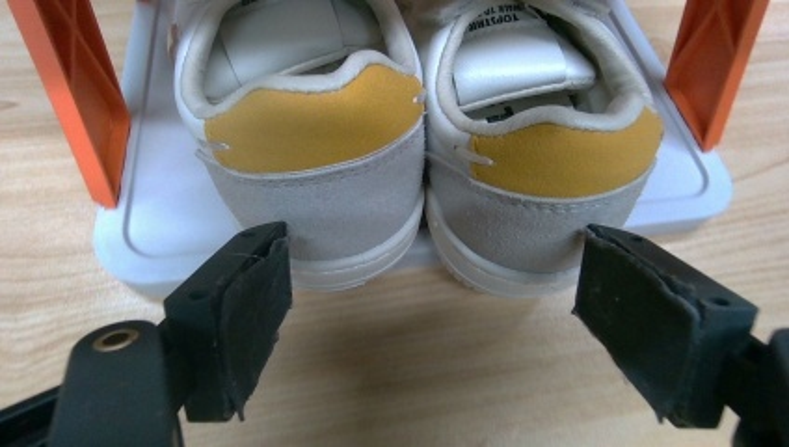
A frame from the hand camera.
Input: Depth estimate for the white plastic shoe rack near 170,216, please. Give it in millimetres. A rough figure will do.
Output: Approximately 140 millimetres.
